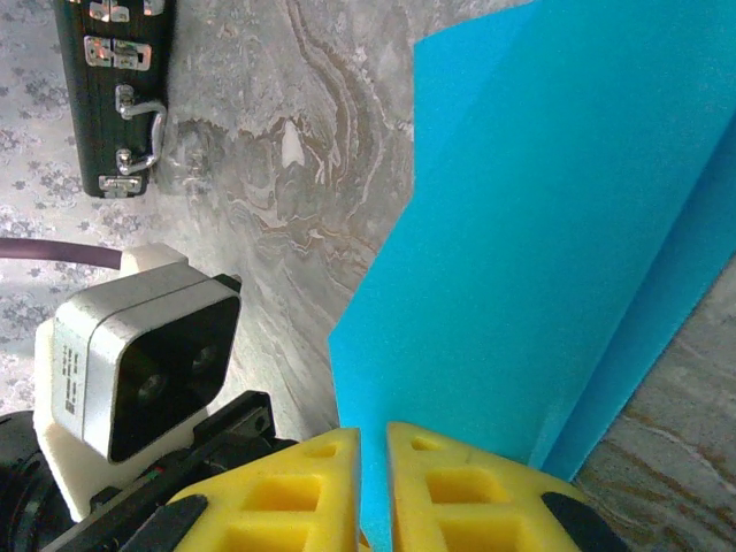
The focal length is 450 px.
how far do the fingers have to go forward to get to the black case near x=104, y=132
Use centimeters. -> Around 34.4 cm.
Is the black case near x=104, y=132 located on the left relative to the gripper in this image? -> Yep.
